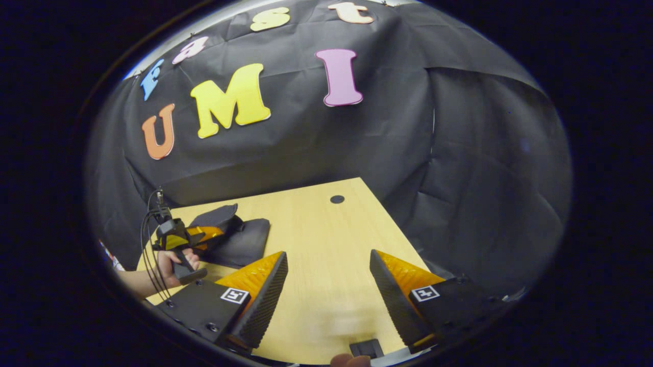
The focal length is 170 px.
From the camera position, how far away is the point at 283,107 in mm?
545

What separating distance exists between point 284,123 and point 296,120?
0.046m

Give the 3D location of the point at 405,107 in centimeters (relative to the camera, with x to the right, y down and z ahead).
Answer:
(36.8, -43.3, 62.0)

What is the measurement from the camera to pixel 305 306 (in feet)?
0.814

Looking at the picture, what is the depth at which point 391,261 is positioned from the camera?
11.5 centimetres

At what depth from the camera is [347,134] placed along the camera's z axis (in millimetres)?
655

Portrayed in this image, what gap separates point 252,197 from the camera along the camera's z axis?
2.258 feet

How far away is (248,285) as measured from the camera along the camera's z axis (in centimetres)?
8.0

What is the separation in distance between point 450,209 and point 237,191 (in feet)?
3.691

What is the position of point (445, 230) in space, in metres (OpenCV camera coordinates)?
(0.729, 0.298, 0.783)

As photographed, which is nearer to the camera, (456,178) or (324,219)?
(324,219)

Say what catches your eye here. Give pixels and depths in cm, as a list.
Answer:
- light wooden tabletop [326,244]: 41.9 cm
- black cloth wall [459,153]: 58.8 cm

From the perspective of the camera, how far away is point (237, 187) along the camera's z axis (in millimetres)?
674

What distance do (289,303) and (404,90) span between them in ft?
3.183

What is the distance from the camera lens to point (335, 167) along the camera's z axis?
725mm

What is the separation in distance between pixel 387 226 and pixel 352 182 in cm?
32.4

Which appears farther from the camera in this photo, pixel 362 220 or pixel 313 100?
pixel 313 100
